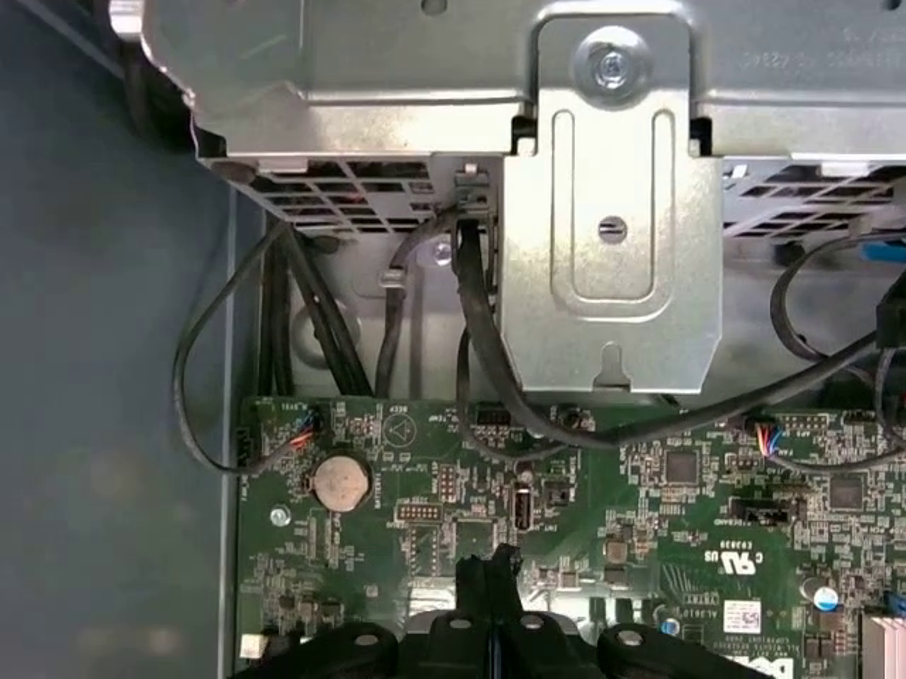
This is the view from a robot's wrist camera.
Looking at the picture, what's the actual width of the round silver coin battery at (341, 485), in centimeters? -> Approximately 2.0 centimeters.
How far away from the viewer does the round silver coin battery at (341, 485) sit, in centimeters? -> Approximately 20.3 centimeters.
